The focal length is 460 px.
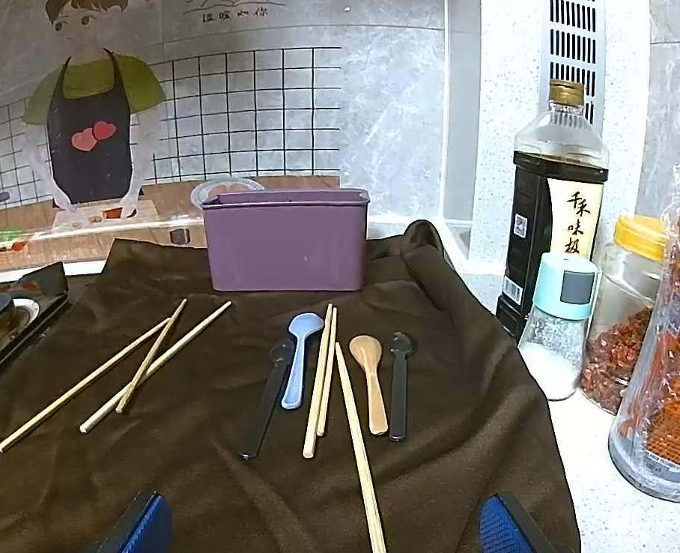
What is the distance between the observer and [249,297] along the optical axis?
0.526 m

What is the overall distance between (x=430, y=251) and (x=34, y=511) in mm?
474

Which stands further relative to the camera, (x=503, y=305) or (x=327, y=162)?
(x=327, y=162)

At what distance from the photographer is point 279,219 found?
50.5cm

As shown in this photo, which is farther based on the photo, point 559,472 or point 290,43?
point 290,43

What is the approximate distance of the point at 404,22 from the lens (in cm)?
57.6

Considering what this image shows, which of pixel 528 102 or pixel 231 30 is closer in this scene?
pixel 528 102

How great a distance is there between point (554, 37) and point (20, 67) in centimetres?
77.8

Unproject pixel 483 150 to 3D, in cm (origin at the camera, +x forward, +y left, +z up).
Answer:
(45.2, -14.6, 13.5)

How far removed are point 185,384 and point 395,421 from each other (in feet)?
0.581

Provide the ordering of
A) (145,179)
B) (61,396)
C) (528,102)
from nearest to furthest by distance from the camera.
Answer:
(61,396)
(528,102)
(145,179)

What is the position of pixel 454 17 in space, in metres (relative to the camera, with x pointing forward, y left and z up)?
(0.531, -0.148, 0.350)

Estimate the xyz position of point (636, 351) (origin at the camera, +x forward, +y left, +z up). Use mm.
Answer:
(332, -253, -50)

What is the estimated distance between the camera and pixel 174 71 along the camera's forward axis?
0.608m

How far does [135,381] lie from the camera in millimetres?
358

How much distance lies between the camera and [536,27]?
39.6 centimetres

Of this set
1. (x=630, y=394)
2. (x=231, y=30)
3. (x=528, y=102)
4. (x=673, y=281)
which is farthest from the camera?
(x=231, y=30)

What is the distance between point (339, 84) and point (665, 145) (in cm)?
42.2

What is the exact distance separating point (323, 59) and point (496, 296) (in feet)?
1.294

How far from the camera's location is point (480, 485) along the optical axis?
250mm

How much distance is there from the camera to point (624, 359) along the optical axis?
1.093ft

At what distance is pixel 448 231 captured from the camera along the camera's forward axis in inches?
24.32

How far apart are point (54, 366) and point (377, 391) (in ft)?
1.030
